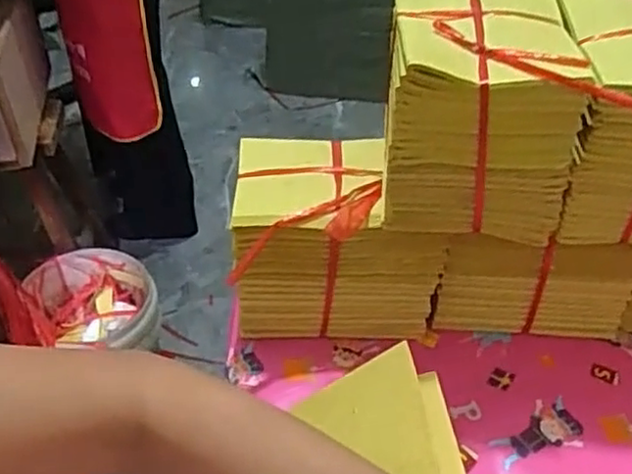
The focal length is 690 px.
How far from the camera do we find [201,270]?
1.704 metres

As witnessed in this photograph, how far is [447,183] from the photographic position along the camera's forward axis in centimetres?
46.1

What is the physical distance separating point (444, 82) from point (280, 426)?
221mm

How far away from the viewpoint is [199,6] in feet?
8.331

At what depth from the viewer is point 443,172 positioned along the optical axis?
455 mm

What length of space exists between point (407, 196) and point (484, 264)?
0.377ft

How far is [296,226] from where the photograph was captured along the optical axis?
50.9 centimetres

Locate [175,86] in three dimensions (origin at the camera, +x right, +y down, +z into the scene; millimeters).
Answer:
(-488, -525, 2432)

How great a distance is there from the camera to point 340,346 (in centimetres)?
58.9

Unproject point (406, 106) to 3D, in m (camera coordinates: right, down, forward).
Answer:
(0.056, -0.081, 0.425)

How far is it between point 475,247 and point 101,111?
3.684 ft

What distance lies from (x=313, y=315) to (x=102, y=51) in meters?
1.063

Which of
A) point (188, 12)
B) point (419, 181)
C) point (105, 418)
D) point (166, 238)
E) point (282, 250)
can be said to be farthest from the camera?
point (188, 12)

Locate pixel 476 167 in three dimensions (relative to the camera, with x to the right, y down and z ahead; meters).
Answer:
(0.105, -0.045, 0.449)

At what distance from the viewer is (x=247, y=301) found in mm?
558

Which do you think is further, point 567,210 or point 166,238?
point 166,238

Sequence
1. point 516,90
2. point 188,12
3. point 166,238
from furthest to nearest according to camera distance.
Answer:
1. point 188,12
2. point 166,238
3. point 516,90

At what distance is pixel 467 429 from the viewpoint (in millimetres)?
532

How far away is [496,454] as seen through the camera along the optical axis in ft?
1.696

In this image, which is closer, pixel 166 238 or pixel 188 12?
pixel 166 238

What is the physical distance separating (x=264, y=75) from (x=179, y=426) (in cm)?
198.2

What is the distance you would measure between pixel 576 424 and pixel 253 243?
289 millimetres

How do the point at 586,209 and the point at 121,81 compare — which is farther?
the point at 121,81
